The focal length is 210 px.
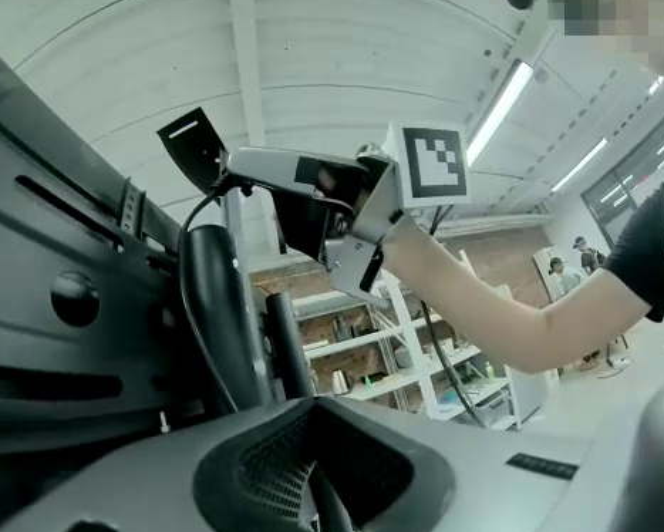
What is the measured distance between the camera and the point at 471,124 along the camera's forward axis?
182.7 cm

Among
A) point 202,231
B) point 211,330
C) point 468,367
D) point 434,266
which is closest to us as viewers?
point 211,330

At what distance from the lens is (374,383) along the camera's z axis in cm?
170.6

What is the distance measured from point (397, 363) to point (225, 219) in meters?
2.386

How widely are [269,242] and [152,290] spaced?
2.367 metres

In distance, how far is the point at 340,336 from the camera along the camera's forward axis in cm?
171.8

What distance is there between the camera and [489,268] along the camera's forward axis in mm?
3283

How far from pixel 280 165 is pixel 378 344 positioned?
2459 millimetres

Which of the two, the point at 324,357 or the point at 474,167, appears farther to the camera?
the point at 474,167

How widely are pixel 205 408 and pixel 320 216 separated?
183 millimetres

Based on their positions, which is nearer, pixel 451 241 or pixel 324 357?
pixel 324 357

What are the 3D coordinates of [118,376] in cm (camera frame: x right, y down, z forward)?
(-11.7, 5.7, 7.6)

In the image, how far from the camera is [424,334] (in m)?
2.466

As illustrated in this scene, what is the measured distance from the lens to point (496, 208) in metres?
3.646

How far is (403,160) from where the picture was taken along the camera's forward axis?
147 millimetres

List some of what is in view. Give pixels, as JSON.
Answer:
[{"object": "black cable", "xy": [185, 300]}]

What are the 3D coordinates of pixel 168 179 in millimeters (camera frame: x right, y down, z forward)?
(-1238, -714, 1383)

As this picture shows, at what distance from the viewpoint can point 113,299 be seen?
0.306 feet
